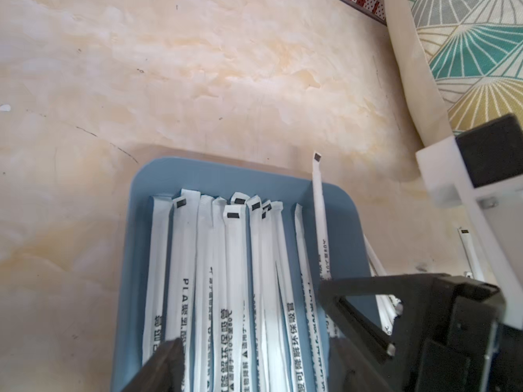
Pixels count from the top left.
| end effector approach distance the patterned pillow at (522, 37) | 0.27 m |
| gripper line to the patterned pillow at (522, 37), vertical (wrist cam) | up by 0.11 m |
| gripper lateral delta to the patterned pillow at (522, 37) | right by 0.30 m |
